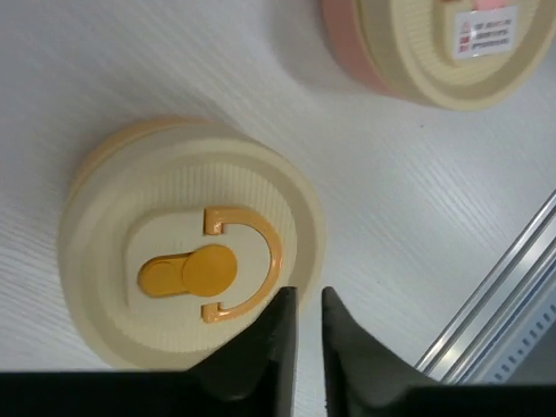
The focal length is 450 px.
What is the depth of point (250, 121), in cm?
24.1
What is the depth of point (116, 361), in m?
0.18
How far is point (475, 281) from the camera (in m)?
0.38
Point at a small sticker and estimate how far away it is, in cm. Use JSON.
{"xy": [484, 31], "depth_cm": 20.6}
